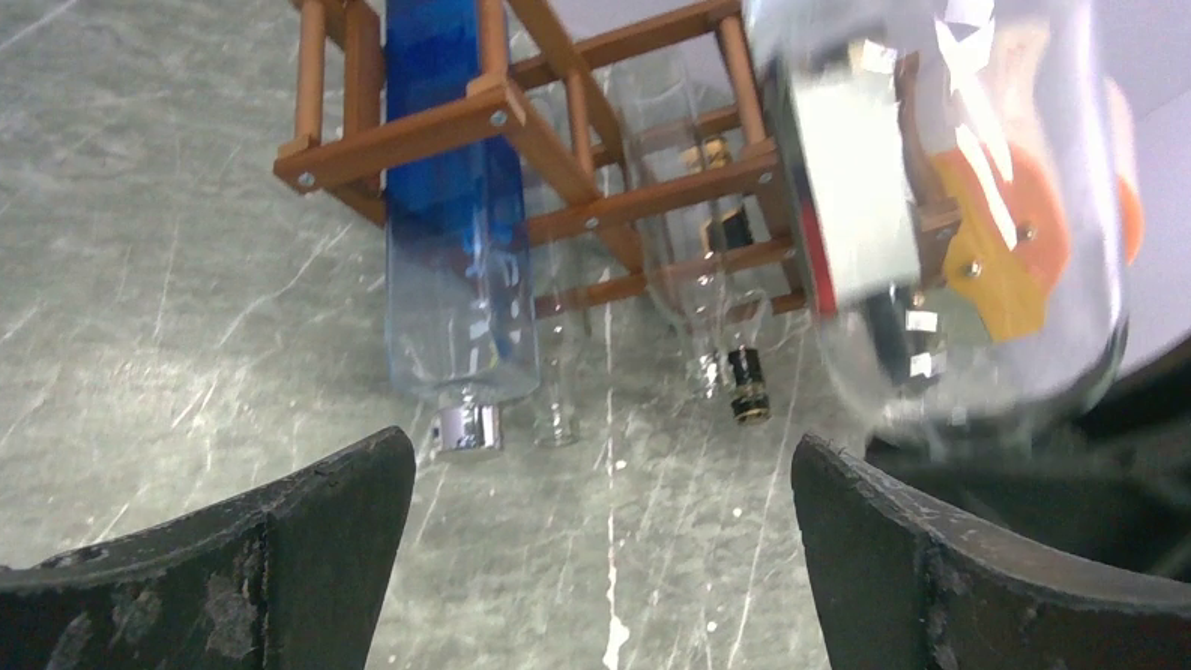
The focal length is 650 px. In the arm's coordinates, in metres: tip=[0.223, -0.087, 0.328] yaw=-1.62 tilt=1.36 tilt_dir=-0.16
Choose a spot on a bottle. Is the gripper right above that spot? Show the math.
Bottle: at (458, 274)
Where the gripper would land: (381, 584)
Gap right in the image ≈ -0.011 m, ignoring height (the point only appears right of the landing spot because of the viewpoint)
Gap up in the image ≈ 0.129 m
Image right, in the arm's axes = (cos(yaw), sin(yaw)) = (cos(-1.62), sin(-1.62)) = (-0.049, -0.999)
Image up, in the arm's axes = (-sin(yaw), cos(yaw)) = (0.999, -0.049)
Move = gap right * image right + gap up * image up = -0.011 * (-0.049, -0.999) + 0.129 * (0.999, -0.049) = (0.129, 0.005) m
New position = tip + move = (0.223, -0.087) + (0.129, 0.005) = (0.352, -0.082) m
Distance to move = sqrt(0.129^2 + 0.005^2) = 0.129 m
Lined up (within 0.02 m)? 0.129 >= 0.02, so no
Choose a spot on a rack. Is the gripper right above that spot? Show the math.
Rack: at (335, 165)
Where the gripper would land: (381, 584)
Gap right in the image ≈ -0.076 m
Gap up in the image ≈ 0.170 m
Image right, in the arm's axes = (cos(yaw), sin(yaw)) = (cos(-1.62), sin(-1.62)) = (-0.049, -0.999)
Image up, in the arm's axes = (-sin(yaw), cos(yaw)) = (0.999, -0.049)
Move = gap right * image right + gap up * image up = -0.076 * (-0.049, -0.999) + 0.170 * (0.999, -0.049) = (0.174, 0.068) m
New position = tip + move = (0.223, -0.087) + (0.174, 0.068) = (0.397, -0.019) m
Distance to move = sqrt(0.174^2 + 0.068^2) = 0.187 m
Lined up (within 0.02 m)? 0.187 >= 0.02, so no
